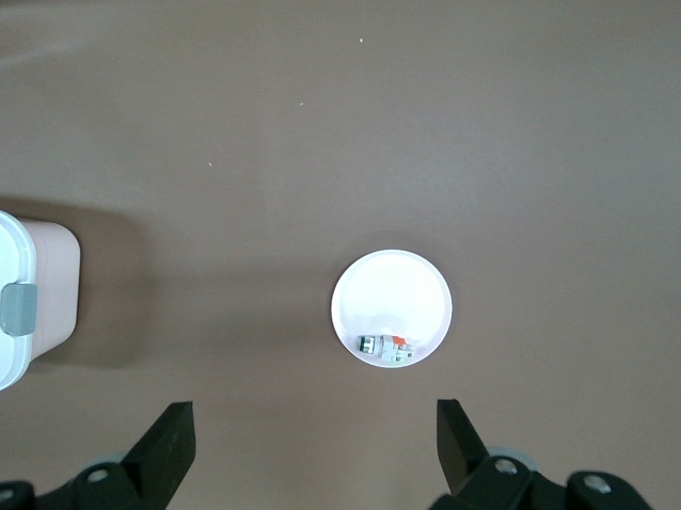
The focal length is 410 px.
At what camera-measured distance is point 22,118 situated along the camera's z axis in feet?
2.097

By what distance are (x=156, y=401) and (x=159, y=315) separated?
14.5 cm

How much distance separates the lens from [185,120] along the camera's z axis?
63.2cm

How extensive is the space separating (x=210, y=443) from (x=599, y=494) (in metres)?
0.697

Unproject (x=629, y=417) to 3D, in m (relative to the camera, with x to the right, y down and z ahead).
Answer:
(0.464, 0.262, 0.654)

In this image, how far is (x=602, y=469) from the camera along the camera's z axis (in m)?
0.663

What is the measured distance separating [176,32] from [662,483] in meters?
1.047

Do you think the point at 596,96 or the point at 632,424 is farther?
the point at 632,424

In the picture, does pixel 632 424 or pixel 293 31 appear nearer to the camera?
pixel 293 31

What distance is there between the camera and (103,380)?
67.4 cm

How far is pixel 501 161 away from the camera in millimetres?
623

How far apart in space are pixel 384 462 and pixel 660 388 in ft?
1.494

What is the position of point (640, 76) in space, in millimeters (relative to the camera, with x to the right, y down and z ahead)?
(446, -265, 606)

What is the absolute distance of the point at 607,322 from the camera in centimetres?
64.1

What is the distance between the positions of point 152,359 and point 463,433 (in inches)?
25.81

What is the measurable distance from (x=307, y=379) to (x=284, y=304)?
5.01 inches

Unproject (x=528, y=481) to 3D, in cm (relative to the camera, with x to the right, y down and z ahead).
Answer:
(4.6, 5.5, 9.8)

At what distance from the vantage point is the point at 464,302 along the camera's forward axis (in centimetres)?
64.5

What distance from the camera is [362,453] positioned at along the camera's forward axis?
2.205 feet

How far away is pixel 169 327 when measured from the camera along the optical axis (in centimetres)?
66.3

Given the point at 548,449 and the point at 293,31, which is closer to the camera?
the point at 293,31
